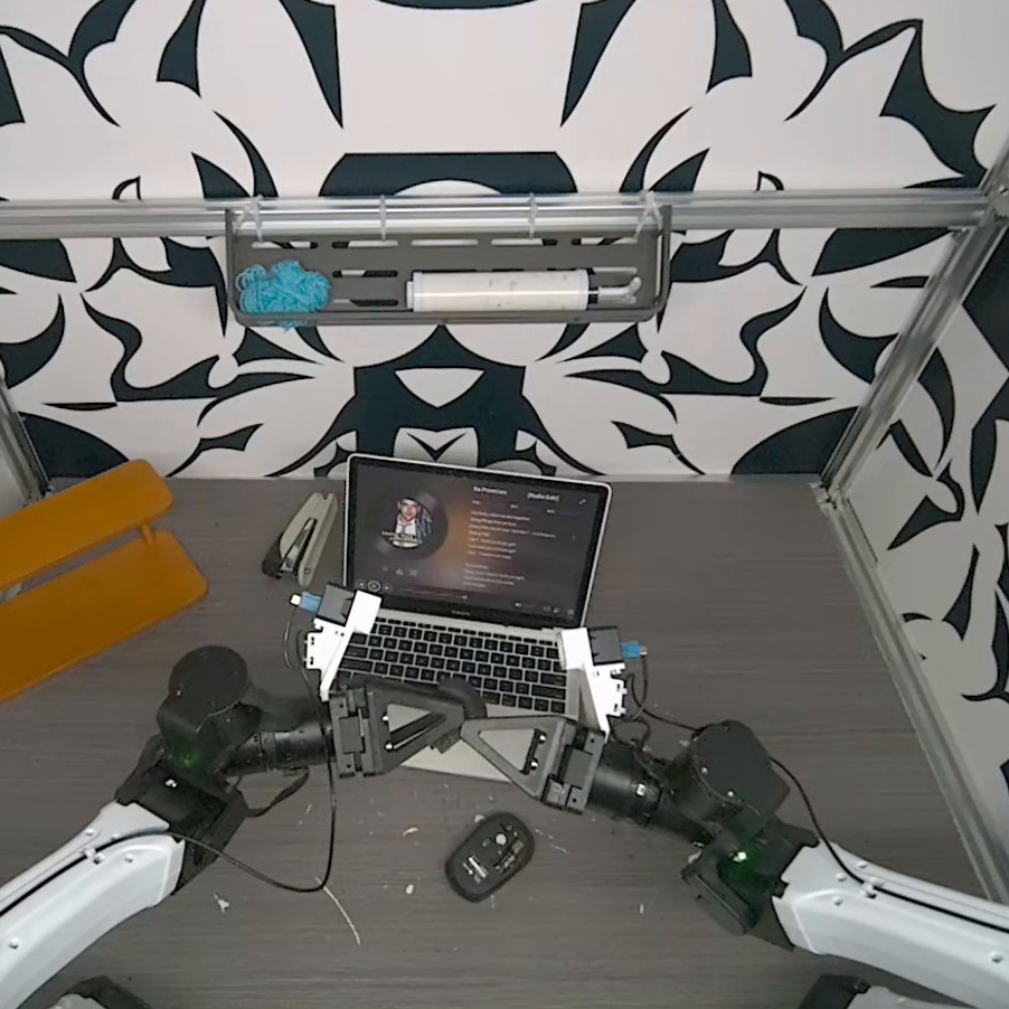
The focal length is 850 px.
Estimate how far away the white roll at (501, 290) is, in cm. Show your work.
True span: about 20.4 cm
Edges: (406, 290), (596, 290)
Span in the image = 596 - 406 = 190 px
Distance = focal length * true span / span in the image = 850 * 20.4 / 190 = 91.3 cm
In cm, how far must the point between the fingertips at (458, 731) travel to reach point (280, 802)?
15.4
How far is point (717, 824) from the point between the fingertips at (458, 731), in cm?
20.0
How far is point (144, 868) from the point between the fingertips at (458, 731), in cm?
25.4
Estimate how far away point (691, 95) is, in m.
0.867
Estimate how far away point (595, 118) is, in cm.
87.6
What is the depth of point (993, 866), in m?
0.912
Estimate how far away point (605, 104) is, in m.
0.863
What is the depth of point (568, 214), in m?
0.934
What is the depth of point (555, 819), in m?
0.901
